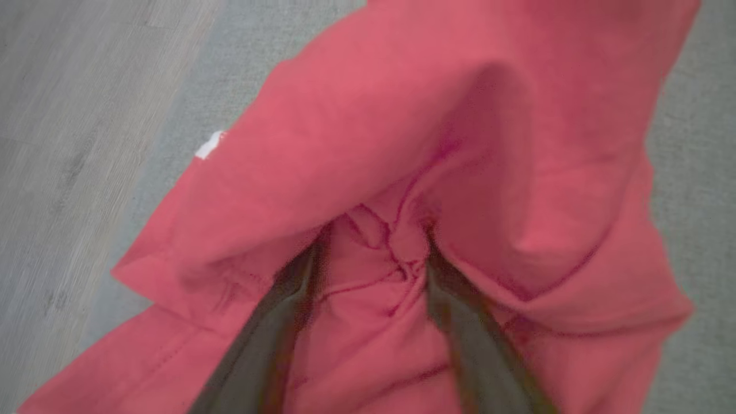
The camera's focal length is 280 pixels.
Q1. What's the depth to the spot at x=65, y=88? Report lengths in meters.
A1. 0.579 meters

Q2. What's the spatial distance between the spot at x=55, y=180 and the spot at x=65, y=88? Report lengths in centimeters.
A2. 21.7 centimeters

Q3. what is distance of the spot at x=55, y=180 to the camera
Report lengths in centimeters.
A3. 53.6 centimeters

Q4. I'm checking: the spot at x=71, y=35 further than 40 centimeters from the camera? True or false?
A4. true

